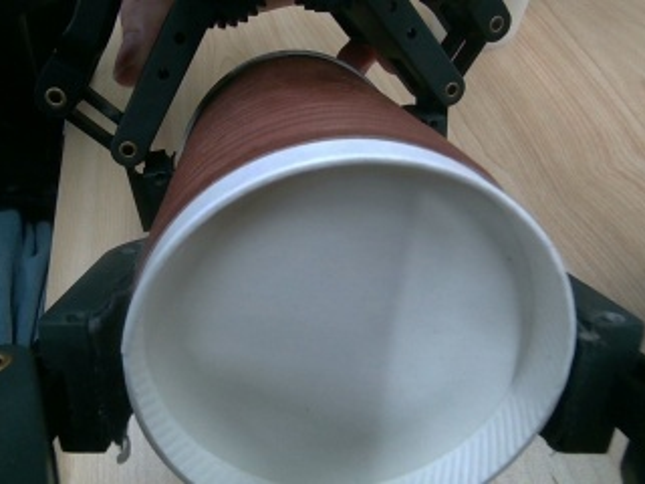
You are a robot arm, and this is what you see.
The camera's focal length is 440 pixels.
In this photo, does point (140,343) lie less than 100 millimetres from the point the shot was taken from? yes
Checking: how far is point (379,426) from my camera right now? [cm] roughly 8 centimetres
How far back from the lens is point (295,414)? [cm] roughly 7 centimetres
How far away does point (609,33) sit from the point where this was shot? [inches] roughly 11 inches
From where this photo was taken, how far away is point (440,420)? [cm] roughly 8 centimetres
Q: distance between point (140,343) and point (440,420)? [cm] roughly 5 centimetres
